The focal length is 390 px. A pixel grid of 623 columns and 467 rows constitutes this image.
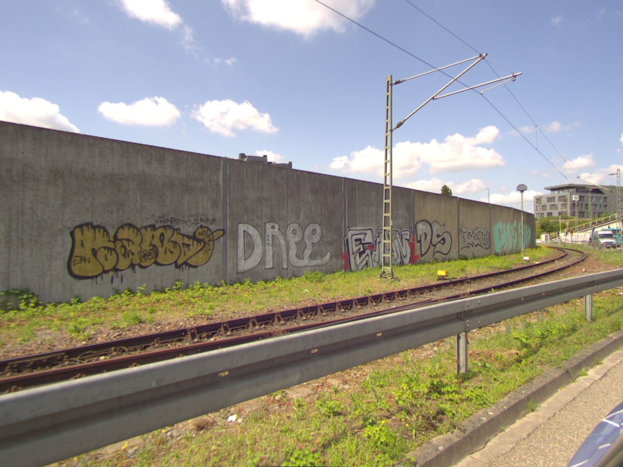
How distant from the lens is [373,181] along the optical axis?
18.2 meters

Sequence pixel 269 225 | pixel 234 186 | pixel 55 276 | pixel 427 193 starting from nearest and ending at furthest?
pixel 55 276, pixel 234 186, pixel 269 225, pixel 427 193

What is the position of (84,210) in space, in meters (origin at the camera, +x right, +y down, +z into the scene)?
(-5.69, -0.55, 9.56)

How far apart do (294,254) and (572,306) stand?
868cm

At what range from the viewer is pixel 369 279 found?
1487 centimetres

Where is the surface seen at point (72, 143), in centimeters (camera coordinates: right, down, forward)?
(-590, -215, 939)

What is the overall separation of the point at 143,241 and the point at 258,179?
4475 millimetres

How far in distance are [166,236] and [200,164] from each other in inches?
95.1

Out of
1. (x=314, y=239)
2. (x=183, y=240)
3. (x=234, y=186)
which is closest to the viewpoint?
(x=183, y=240)

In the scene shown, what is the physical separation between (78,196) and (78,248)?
126cm

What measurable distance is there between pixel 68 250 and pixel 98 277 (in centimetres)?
97

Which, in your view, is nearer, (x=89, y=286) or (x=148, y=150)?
(x=89, y=286)

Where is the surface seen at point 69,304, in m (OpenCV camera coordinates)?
(-5.79, 1.64, 9.14)

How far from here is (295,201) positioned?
48.0 ft

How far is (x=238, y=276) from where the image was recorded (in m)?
12.8

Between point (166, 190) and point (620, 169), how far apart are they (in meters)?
40.8

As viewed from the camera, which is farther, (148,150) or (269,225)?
(269,225)

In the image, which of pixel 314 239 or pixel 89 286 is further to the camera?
pixel 314 239

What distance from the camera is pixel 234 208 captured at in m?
12.7

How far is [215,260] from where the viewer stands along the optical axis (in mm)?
12177

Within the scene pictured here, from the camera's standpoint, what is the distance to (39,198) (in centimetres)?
890

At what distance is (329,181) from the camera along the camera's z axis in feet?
52.4

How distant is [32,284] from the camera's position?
8.79 metres
